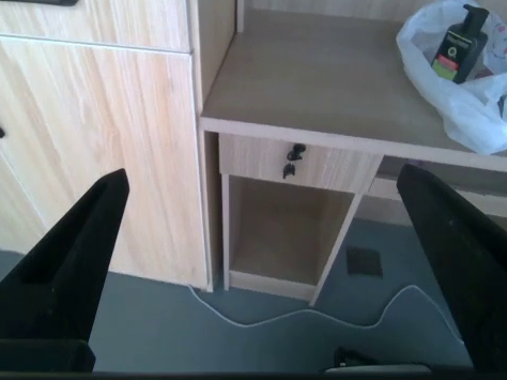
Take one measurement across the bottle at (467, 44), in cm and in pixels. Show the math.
Actual size ≈ 6.5 cm
Endpoints: (446, 34), (481, 51)
Size in the image = √((481 − 446)² + (51 − 34)²) = 39 px
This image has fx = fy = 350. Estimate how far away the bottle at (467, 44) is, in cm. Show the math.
Depth = focal length × actual size / size in the image = 350 × 6.5 / 39 = 58.3 cm
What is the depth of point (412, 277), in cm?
113.1
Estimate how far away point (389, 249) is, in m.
1.188
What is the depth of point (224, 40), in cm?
67.8
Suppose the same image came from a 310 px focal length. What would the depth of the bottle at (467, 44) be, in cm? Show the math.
Depth = focal length × actual size / size in the image = 310 × 6.5 / 39 = 51.7 cm
